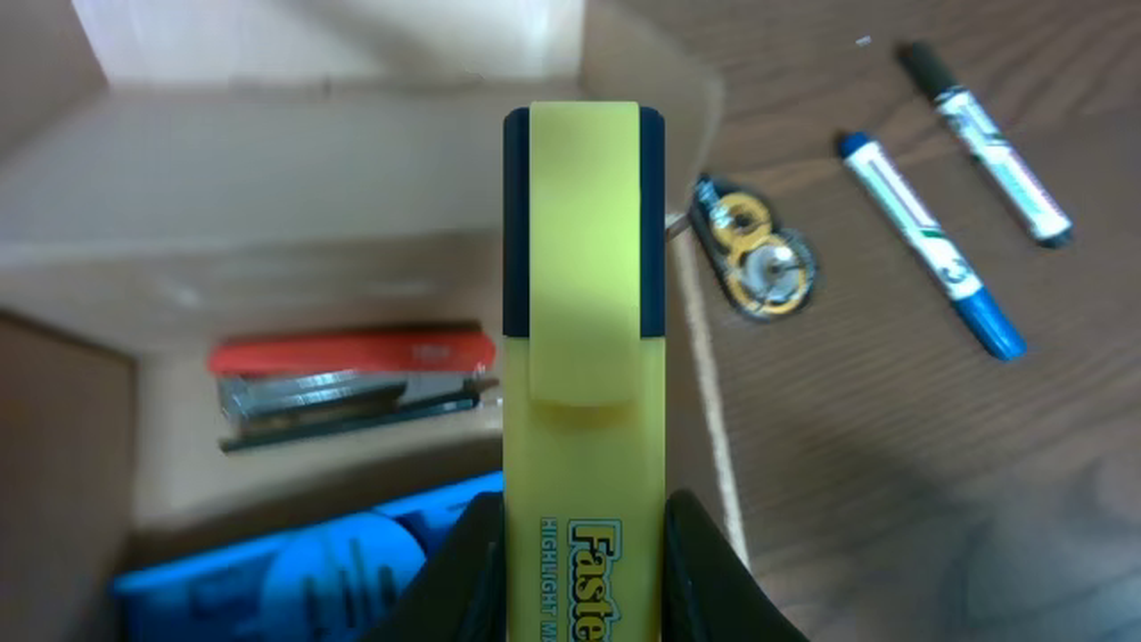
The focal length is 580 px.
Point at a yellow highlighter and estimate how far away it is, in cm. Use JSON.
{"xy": [583, 148], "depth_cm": 8.0}
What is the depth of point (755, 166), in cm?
29.7
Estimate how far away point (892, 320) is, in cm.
29.3
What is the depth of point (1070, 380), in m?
0.307
